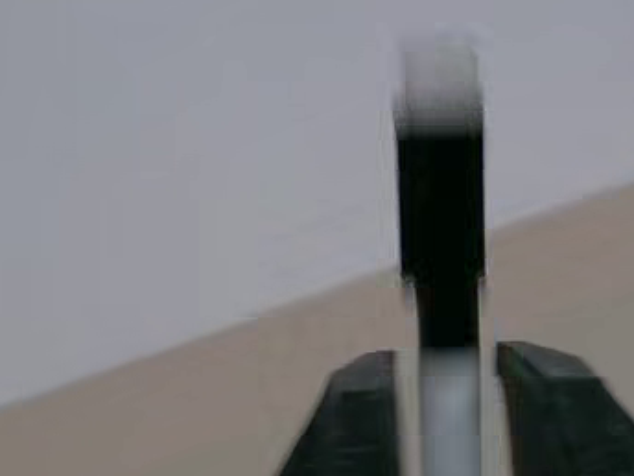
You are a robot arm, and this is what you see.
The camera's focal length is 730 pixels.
- How far is it from the point at (570, 56) over to the marker at pixel (439, 216)?
1. 5.8 inches 2. 9.6 inches 3. 26.1 inches 4. 15.8 inches
- 3
- How far is it from the point at (419, 211) over to the point at (526, 11)?
1. 13.1 inches 2. 48.1 inches 3. 25.1 inches
- 3
- How far is it from the point at (469, 131) over to the point at (474, 307)?
1. 1.7 inches 2. 0.9 inches
- 2
- How far is it from the point at (128, 360) over to the point at (227, 393)?
1. 11.4 inches 2. 5.8 inches
- 2
